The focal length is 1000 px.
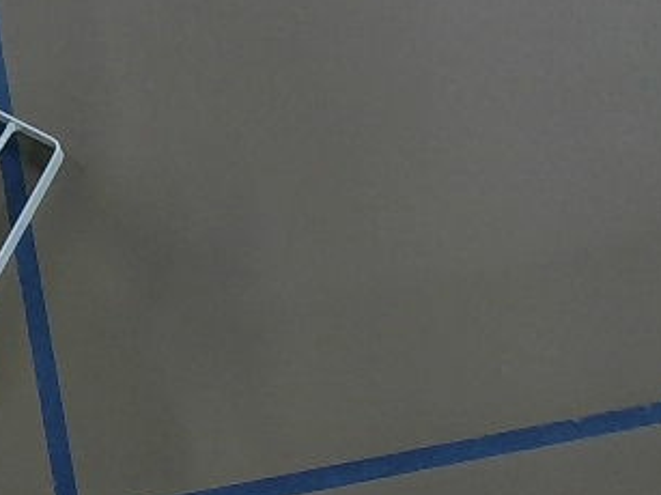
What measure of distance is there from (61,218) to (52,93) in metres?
0.061

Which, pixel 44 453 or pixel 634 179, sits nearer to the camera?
pixel 44 453

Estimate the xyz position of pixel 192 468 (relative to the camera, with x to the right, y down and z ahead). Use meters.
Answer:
(-0.062, 0.099, 0.443)

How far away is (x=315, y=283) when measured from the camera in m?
0.468

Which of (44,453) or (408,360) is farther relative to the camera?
(408,360)

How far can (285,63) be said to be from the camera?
0.489m

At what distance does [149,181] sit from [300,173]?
0.071 metres

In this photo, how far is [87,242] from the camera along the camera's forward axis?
45.8 cm

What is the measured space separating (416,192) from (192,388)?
0.140m

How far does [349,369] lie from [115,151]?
150 mm

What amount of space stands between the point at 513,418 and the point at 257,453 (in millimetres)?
118

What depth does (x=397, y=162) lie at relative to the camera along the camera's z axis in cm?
48.5

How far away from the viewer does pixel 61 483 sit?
17.08 inches

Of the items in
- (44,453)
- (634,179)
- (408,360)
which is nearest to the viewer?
(44,453)

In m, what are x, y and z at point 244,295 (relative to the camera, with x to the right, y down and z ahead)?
(-0.040, 0.022, 0.462)

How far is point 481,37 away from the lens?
50.4 centimetres

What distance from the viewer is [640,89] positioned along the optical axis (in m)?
0.508

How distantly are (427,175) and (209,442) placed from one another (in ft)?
0.532

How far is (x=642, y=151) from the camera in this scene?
0.502 metres

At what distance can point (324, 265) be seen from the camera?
47.0cm

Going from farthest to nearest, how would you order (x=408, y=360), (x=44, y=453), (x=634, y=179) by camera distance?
(x=634, y=179), (x=408, y=360), (x=44, y=453)

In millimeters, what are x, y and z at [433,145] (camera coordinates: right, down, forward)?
(48, -48, 489)

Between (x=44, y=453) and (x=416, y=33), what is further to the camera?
(x=416, y=33)
